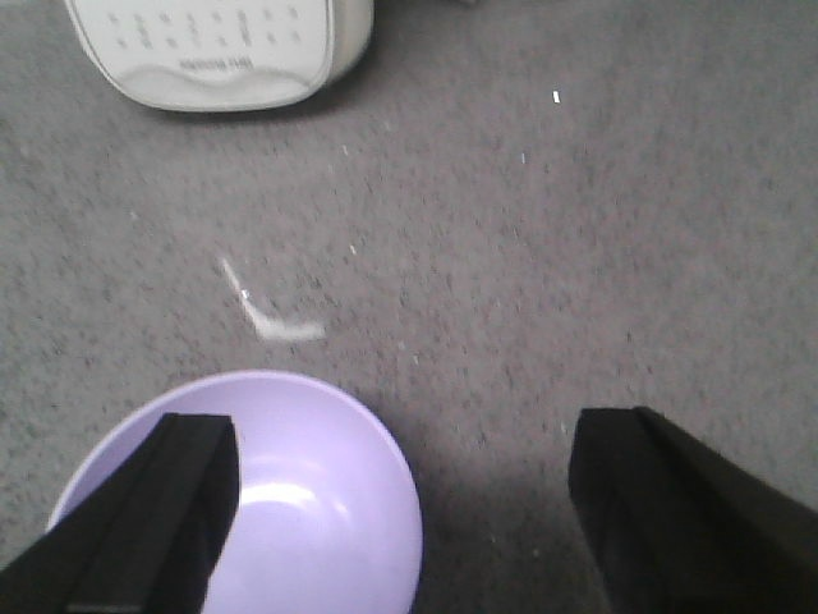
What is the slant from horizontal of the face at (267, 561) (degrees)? ~2 degrees
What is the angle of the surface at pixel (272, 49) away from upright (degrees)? ~3 degrees
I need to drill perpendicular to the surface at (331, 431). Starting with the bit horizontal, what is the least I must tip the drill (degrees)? ~37 degrees
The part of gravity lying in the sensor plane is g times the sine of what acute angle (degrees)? ~34 degrees
